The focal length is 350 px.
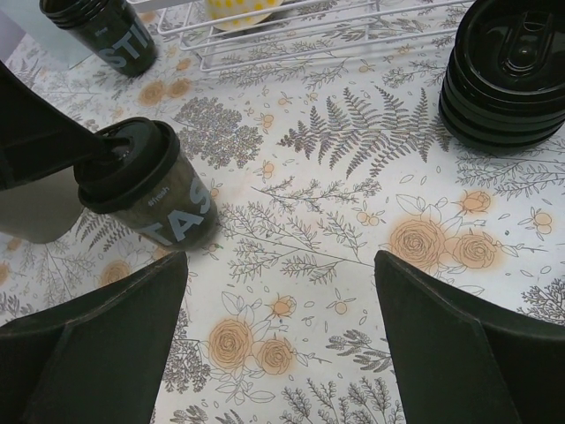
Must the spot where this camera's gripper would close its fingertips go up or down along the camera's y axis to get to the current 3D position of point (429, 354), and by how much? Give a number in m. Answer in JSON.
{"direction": "down", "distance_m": 0.019}

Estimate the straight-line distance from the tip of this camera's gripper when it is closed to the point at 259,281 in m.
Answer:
0.158

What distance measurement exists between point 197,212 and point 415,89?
0.228m

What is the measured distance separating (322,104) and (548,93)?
0.188m

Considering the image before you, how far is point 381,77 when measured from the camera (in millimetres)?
339

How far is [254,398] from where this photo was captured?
0.874 ft

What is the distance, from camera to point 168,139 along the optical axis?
0.821 ft

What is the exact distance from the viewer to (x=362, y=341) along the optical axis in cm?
25.7

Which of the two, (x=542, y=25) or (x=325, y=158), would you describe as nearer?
(x=542, y=25)

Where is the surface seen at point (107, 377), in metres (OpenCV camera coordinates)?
(-0.043, 0.039, 0.084)

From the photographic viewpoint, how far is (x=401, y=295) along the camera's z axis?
0.116 meters

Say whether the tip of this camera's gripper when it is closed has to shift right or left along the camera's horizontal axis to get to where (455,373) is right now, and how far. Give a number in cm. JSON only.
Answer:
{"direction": "right", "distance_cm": 4.2}

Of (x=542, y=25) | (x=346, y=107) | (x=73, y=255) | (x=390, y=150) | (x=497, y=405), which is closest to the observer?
(x=497, y=405)

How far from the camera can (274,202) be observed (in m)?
0.324

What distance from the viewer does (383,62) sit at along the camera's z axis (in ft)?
1.131

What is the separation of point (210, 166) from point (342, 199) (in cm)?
14.7

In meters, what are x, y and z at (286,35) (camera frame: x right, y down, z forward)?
(0.004, -0.210, 0.402)

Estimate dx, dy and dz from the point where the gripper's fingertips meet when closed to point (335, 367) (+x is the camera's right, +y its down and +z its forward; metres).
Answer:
(0.040, 0.094, 0.107)

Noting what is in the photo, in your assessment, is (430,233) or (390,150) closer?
(430,233)

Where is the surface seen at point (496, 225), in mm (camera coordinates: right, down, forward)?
(160, 7, 257)

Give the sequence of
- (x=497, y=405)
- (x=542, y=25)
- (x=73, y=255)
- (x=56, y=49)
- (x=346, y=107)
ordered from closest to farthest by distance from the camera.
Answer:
(x=497, y=405)
(x=542, y=25)
(x=346, y=107)
(x=73, y=255)
(x=56, y=49)

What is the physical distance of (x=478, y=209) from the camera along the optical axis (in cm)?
26.5

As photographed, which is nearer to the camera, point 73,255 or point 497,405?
point 497,405

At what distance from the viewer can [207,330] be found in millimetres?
299

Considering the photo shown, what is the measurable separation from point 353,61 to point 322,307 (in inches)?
9.85

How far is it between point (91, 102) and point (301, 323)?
1.384 feet

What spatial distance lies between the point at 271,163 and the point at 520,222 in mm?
214
